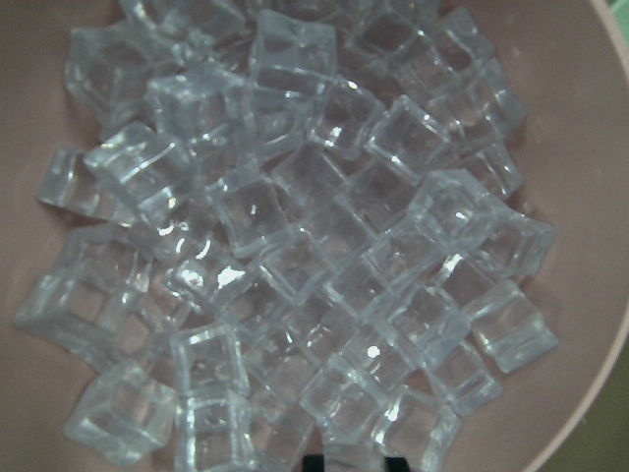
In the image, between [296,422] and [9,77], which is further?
[296,422]

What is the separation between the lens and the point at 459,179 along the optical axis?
162 millimetres

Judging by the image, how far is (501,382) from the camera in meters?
0.165

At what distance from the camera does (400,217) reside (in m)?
0.163

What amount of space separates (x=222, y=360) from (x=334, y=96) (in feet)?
0.317

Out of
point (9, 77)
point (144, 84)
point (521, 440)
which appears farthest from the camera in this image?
point (521, 440)

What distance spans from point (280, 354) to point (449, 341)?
6.2cm

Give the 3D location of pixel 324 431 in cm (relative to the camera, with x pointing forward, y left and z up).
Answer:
(16.5, -0.3, -7.2)

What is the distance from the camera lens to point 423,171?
0.529ft

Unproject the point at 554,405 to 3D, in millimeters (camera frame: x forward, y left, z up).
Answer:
(152, -80, -57)

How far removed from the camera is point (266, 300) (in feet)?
0.528

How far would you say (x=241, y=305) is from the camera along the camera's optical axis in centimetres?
15.9

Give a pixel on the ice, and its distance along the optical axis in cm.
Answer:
[296,247], 16.1 cm

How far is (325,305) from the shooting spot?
0.166 meters

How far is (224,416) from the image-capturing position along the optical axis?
0.152 meters

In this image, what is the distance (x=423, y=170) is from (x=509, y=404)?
89 mm

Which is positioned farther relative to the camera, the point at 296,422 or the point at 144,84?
the point at 296,422

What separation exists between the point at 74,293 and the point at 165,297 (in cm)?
2.9
